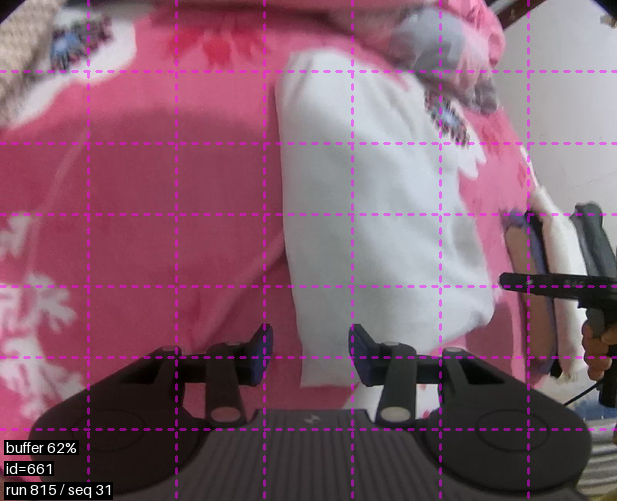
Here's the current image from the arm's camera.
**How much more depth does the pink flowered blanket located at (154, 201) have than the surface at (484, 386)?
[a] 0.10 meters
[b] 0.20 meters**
a

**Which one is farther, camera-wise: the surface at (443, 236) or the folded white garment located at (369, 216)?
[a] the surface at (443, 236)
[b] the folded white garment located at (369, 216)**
a

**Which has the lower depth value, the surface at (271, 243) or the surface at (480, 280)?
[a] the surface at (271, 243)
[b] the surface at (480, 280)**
a

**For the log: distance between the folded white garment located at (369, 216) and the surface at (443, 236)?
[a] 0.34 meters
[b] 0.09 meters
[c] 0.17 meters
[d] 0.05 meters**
b

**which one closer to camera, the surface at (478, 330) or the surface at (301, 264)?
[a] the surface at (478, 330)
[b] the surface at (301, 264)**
b

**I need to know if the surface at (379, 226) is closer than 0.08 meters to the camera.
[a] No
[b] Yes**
a

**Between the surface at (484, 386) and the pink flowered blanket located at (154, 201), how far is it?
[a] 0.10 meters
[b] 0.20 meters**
b

